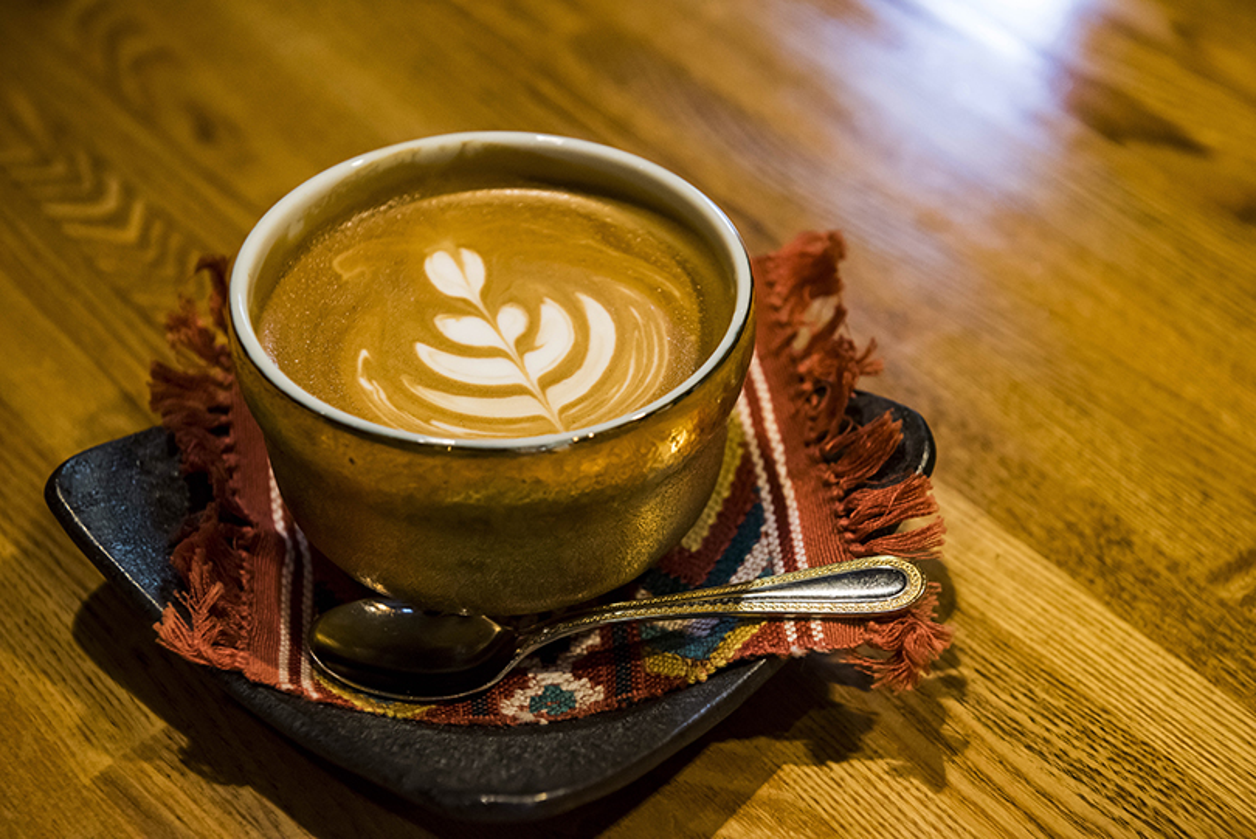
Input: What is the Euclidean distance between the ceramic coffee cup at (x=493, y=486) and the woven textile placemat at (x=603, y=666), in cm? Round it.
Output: 6 centimetres
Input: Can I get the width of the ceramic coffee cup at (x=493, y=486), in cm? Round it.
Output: 10 centimetres
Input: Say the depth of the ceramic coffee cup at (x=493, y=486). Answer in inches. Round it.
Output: 13 inches
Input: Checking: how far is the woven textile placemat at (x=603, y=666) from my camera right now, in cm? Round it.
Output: 36 centimetres
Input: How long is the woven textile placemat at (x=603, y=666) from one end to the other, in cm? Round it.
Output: 17 centimetres
